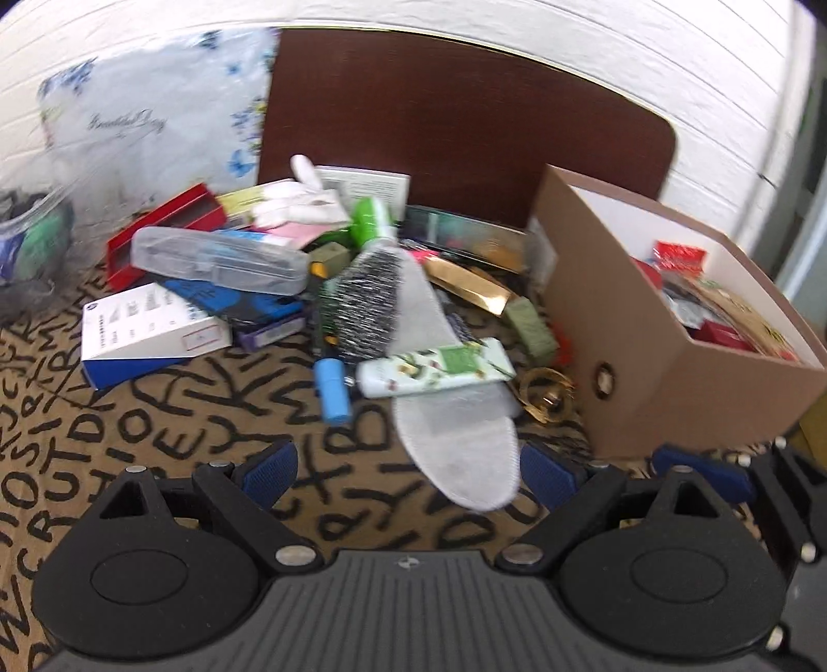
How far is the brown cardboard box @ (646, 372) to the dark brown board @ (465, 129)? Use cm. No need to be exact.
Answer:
Looks like 32 cm.
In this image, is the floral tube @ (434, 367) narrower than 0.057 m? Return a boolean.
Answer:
True
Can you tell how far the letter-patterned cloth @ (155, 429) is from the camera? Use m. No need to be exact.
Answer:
I'd say 0.20 m.
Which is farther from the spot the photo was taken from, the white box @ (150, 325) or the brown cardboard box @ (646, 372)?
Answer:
the white box
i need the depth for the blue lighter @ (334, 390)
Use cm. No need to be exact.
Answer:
I'd say 24 cm.
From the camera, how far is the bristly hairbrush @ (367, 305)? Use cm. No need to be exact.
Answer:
It's roughly 25 cm from the lens.
